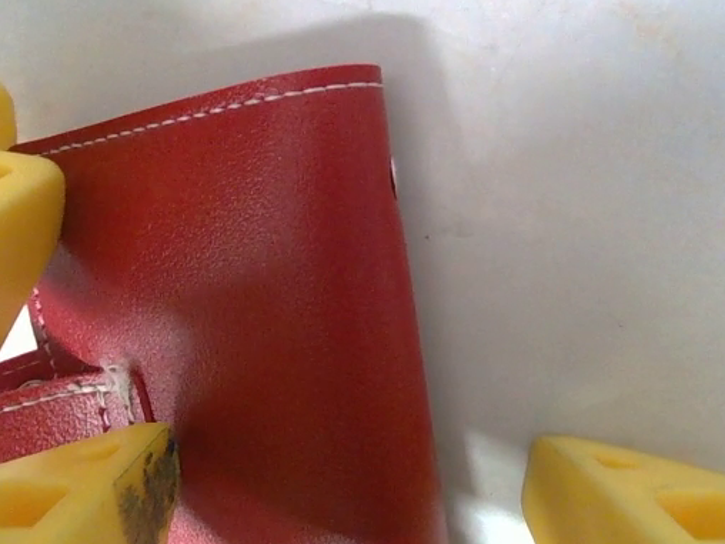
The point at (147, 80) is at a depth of 10.0 centimeters.
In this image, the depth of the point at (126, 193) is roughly 8.7 centimeters.
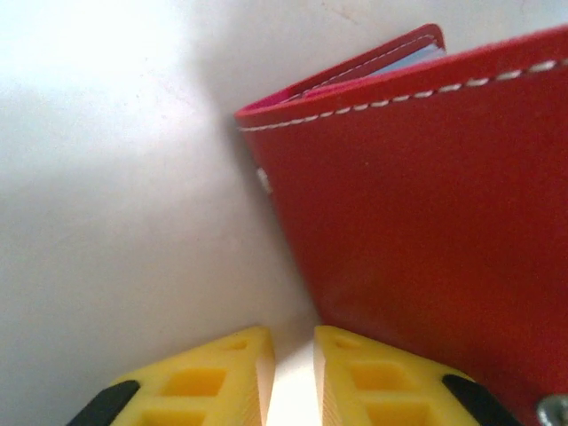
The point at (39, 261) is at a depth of 6.4 centimeters.
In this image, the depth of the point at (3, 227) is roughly 6.0 centimeters.
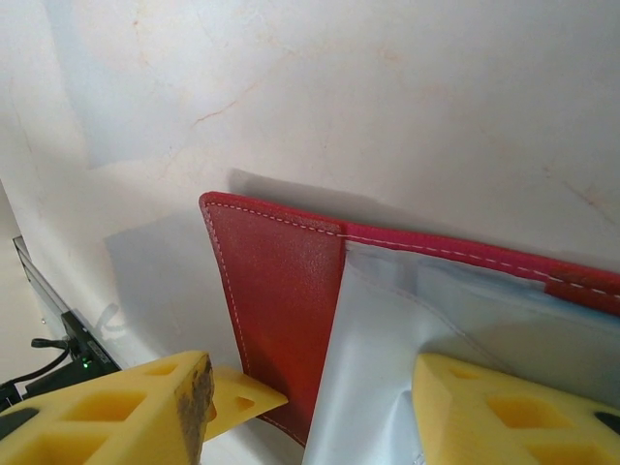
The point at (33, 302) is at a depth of 60.0 centimeters.
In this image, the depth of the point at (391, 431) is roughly 10.5 centimeters.
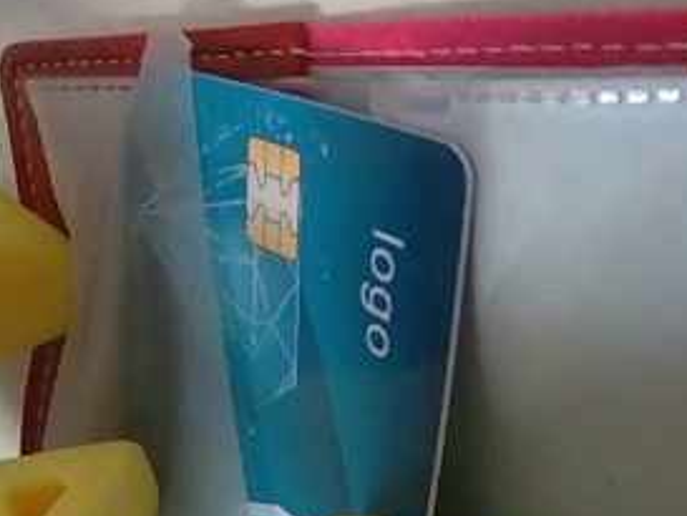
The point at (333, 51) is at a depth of 9.8 centimeters.
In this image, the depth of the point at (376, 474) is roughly 9.4 centimeters.
